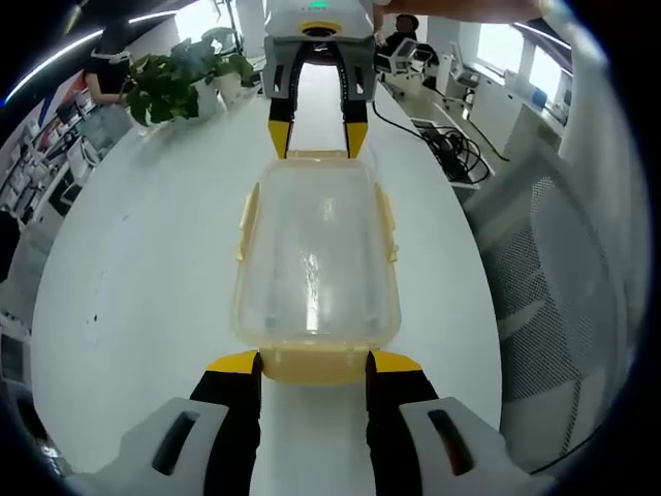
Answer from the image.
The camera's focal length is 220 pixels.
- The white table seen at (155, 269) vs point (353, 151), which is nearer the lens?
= point (353, 151)
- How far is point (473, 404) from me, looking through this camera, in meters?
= 0.148
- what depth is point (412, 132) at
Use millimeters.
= 373
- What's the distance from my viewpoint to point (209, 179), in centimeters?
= 33.0
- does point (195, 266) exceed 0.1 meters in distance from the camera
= Yes.
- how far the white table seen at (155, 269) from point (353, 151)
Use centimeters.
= 30.3
